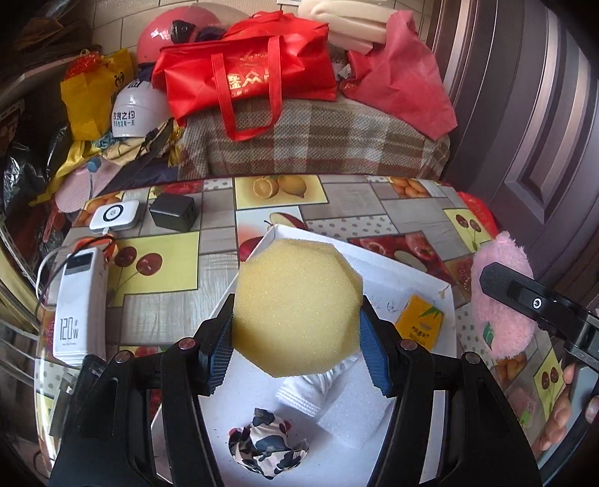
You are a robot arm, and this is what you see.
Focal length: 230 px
In the comparison between the spot at pixel [345, 349] and the spot at pixel [291, 387], the closer to the camera is the spot at pixel [345, 349].
Straight-line distance, the spot at pixel [347, 350] to the spot at pixel [288, 275]: 4.5 cm.
A straight line from the spot at pixel [291, 387] to the spot at pixel [405, 344] would be 13.1 cm long.
Of the spot at pixel [288, 275] and the spot at pixel [162, 359], the camera is closer to the spot at pixel [162, 359].
The spot at pixel [345, 349] and the spot at pixel [162, 359] are 7.7 cm apart.
Seen from the camera, the spot at pixel [347, 350] lies at a depth of 9.8 cm.
In terms of distance to the camera, between the spot at pixel [236, 56] and the spot at pixel [405, 344] the larger belongs to the spot at pixel [236, 56].
